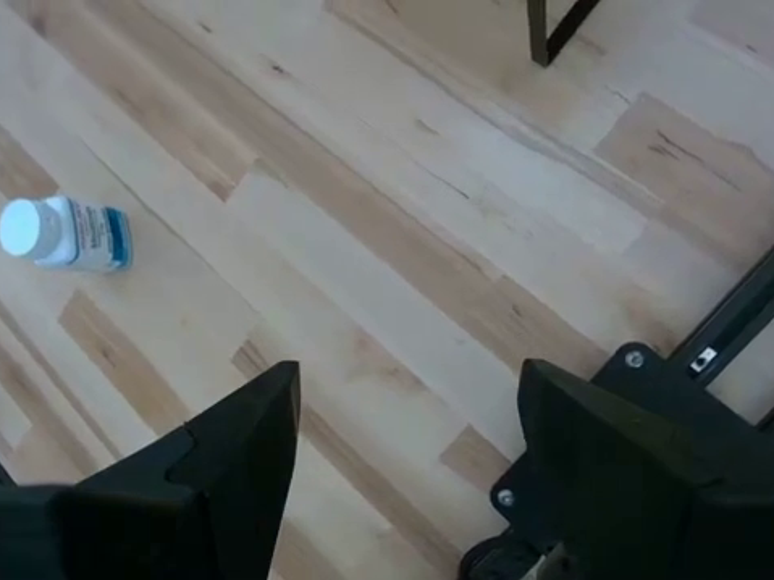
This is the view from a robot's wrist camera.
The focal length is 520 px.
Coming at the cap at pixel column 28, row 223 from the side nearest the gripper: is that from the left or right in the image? Right
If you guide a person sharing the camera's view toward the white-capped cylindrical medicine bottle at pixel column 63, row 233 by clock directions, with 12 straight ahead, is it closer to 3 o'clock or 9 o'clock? 9 o'clock
